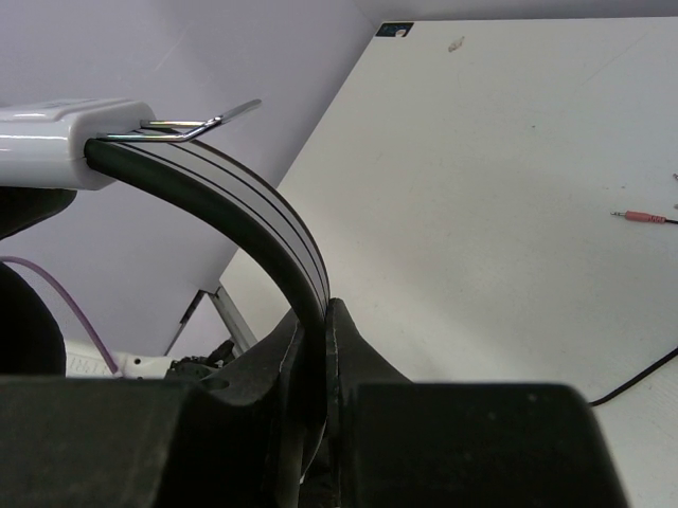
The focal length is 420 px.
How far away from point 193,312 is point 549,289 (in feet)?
2.667

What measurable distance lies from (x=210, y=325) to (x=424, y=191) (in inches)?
22.42

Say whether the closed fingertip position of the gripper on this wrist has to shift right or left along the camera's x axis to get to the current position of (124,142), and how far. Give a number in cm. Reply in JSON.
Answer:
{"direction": "left", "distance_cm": 4.2}

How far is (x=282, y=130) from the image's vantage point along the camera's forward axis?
3.104 feet

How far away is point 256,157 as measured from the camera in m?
0.942

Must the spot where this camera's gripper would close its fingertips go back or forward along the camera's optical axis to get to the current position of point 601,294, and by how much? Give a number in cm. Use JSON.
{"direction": "forward", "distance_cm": 27.7}

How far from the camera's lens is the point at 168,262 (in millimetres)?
942

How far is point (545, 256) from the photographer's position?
1.577 feet

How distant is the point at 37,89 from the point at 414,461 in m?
0.887

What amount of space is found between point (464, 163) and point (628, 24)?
25.5 centimetres

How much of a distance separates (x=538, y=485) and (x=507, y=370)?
1.565 feet

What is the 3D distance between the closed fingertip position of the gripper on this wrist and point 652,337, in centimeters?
38.4

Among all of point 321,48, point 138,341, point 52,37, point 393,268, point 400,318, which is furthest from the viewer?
point 138,341

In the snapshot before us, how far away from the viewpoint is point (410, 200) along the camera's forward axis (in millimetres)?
660

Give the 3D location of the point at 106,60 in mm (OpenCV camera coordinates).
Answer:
(-410, -351, 722)

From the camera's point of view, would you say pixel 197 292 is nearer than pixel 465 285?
No

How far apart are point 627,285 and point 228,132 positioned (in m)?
0.770

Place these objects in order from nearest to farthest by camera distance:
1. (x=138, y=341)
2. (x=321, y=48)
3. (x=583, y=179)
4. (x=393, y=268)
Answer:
(x=583, y=179) < (x=393, y=268) < (x=321, y=48) < (x=138, y=341)

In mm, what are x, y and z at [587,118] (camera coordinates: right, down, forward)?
(308, -177, 510)

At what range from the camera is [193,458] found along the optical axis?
31 millimetres

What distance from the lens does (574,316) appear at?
0.435 m

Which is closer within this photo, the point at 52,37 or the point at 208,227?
the point at 52,37

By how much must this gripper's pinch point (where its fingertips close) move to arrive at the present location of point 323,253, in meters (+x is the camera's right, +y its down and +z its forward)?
(-0.022, -0.029, 0.607)

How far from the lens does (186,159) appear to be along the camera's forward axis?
97 mm

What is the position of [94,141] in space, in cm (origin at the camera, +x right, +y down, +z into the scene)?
(-5.3, -2.6, 8.9)

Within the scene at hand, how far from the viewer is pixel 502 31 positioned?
66.5cm

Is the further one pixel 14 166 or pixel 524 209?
pixel 524 209
